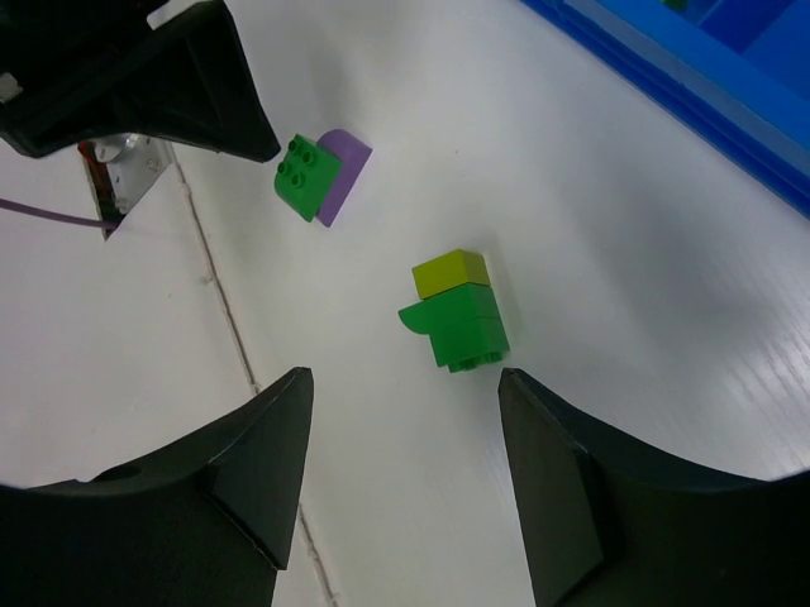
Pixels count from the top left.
In a copy of this image mirrored left-to-right, is the green brick seen at 308,171 to the left or right of the yellow brick seen at 457,268?

Right

Would a leftward swipe starting at the yellow brick seen at 457,268, as seen by the camera, head toward the green brick seen at 308,171?

Yes

